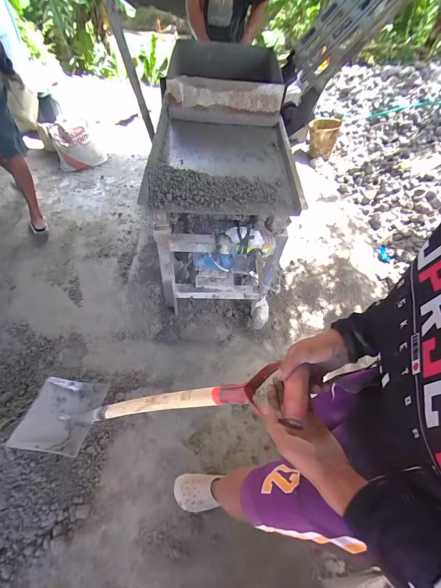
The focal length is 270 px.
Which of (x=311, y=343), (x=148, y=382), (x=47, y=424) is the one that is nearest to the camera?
(x=311, y=343)

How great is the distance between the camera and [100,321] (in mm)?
1537

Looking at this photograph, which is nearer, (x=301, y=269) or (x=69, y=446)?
(x=69, y=446)

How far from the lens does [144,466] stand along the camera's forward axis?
43.93 inches

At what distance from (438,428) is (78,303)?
1725mm

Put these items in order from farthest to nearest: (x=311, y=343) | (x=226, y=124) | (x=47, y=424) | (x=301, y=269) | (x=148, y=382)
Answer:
(x=301, y=269) → (x=148, y=382) → (x=226, y=124) → (x=47, y=424) → (x=311, y=343)

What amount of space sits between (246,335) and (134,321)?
642 millimetres

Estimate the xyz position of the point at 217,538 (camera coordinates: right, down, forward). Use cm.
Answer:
(-1.2, 92.3, 102.0)

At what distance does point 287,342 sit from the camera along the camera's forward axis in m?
1.546

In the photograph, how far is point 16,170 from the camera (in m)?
1.734

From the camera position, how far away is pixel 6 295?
162.0 centimetres

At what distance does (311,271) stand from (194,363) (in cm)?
108.0

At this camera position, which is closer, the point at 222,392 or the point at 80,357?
the point at 222,392

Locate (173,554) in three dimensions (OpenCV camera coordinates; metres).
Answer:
(-0.171, 0.945, 0.980)

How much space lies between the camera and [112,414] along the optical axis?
785 mm

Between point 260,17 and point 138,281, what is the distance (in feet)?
6.329

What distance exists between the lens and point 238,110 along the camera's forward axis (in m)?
1.174

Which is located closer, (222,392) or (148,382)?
(222,392)

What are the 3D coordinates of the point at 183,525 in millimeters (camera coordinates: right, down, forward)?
(-143, 886, 1035)

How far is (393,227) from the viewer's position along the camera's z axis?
7.863 ft

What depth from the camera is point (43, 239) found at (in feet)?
6.134

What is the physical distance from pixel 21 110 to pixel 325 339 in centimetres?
236.6

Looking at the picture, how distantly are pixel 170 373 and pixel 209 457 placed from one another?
1.342 ft
